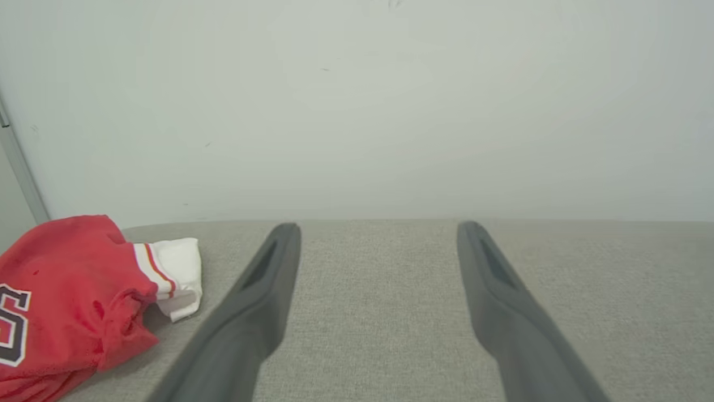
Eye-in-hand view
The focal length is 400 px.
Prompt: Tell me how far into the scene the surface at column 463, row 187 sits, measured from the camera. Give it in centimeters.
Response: 66.9 cm

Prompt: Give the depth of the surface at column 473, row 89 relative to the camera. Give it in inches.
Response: 23.8 in

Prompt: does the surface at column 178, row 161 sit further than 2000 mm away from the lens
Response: no

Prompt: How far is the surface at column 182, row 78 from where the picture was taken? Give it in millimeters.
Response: 648 mm

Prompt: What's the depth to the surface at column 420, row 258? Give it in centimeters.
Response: 39.7 cm

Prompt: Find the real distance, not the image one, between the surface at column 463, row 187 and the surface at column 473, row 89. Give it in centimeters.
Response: 16.4 cm

